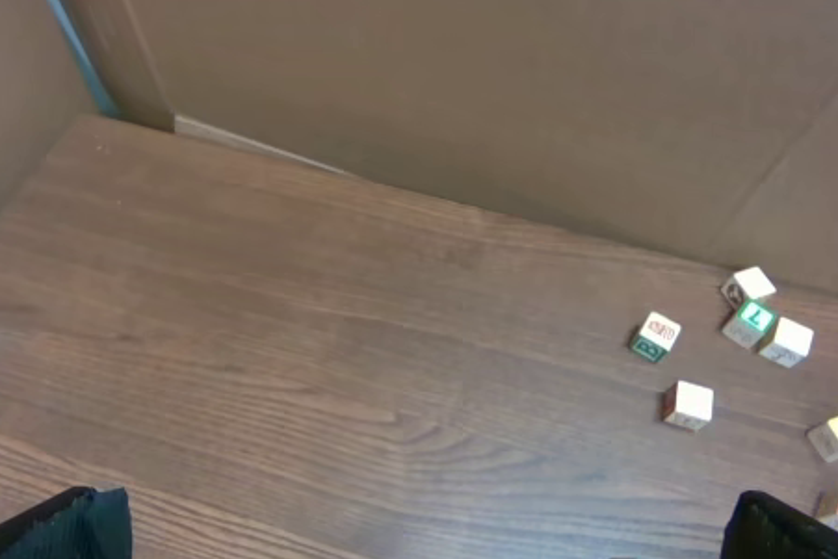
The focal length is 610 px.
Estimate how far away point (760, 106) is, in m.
0.475
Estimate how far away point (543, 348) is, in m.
0.574
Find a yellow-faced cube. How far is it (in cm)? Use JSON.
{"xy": [690, 396], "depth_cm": 51.9}
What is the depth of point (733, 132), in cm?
50.1
